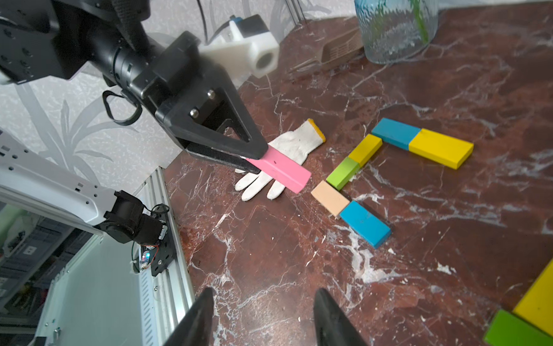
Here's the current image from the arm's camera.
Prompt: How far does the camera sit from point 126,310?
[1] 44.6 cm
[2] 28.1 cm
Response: [1] 44.6 cm

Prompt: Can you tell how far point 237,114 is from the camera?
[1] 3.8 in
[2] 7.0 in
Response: [2] 7.0 in

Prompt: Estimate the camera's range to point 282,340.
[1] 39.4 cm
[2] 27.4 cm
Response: [2] 27.4 cm

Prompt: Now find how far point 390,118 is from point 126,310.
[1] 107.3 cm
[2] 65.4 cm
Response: [2] 65.4 cm

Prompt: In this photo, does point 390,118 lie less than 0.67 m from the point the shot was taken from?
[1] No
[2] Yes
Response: [2] Yes

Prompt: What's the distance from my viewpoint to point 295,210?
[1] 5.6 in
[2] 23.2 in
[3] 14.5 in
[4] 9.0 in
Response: [3] 14.5 in

